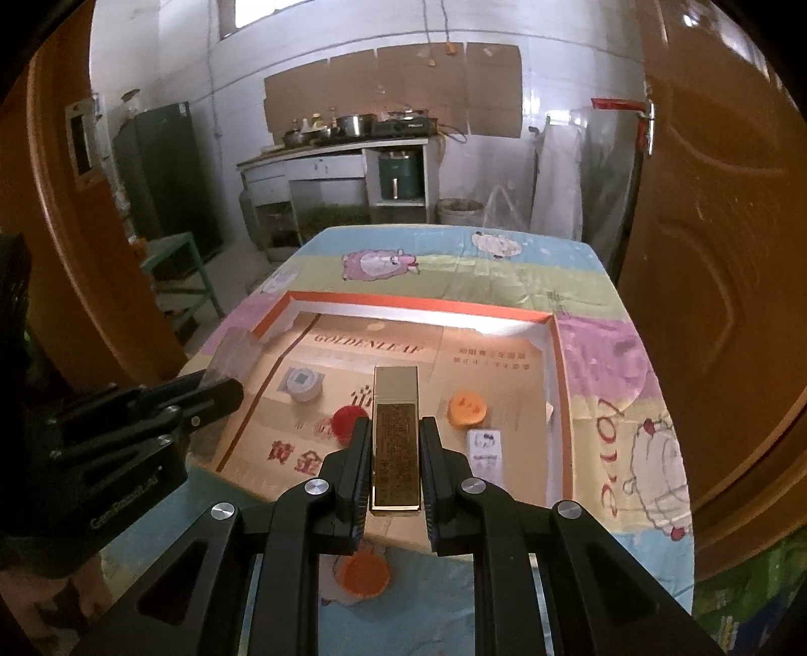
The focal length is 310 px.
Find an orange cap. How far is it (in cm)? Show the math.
Location: (467, 409)
Edge pixels: (447, 408), (487, 411)
Size in pixels = √((487 − 447)² + (411 − 408)²) = 40 px
Physical size ≈ 3.1 cm
Distance from the camera = focal length × physical size / size in pixels = 310 × 3.1 / 40 = 24.0 cm
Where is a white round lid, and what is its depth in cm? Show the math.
Location: (302, 384)
Edge pixels: (298, 402), (309, 368)
Size in pixels = √((309 − 298)² + (402 − 368)²) = 36 px
Physical size ≈ 3.1 cm
Distance from the camera = focal length × physical size / size in pixels = 310 × 3.1 / 36 = 26.7 cm
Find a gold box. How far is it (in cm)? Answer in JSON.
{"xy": [396, 434], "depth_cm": 10.5}
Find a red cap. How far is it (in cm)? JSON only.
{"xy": [345, 419], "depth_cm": 23.0}
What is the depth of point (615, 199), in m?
1.006
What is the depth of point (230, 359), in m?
0.159
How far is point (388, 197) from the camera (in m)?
1.628
